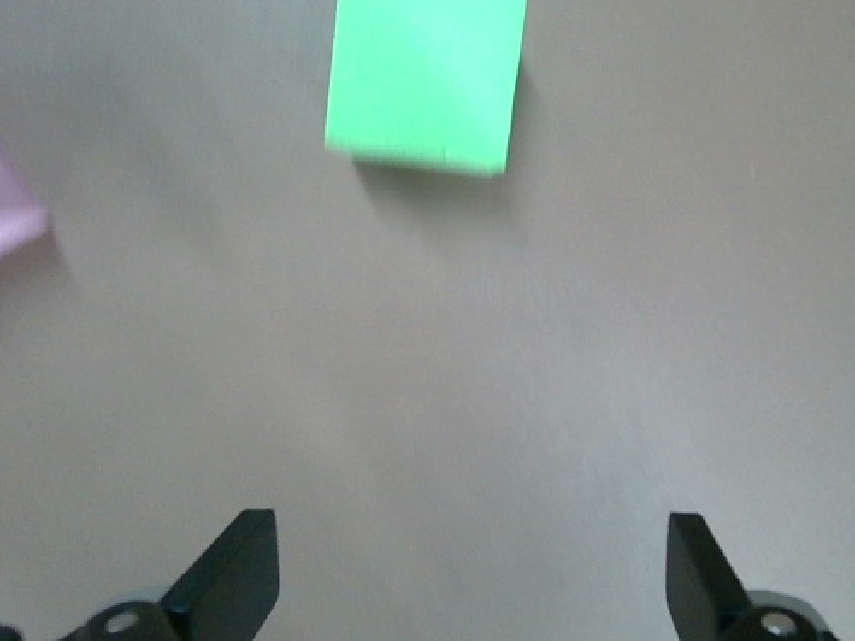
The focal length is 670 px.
If this photo were flipped upside down, would the purple block @ (4,216) appear above the green block @ (430,31)?
yes
Does a tool sliding straight from the green block @ (430,31) to the purple block @ (4,216) move toward the image's left edge?
yes
If a gradient fades the image to black at its bottom edge, which of the green block @ (430,31) or the purple block @ (4,216) would be dimmed more?
the purple block
To put the purple block @ (4,216) at the image centre by turning the camera, should the camera turn right or left?
left
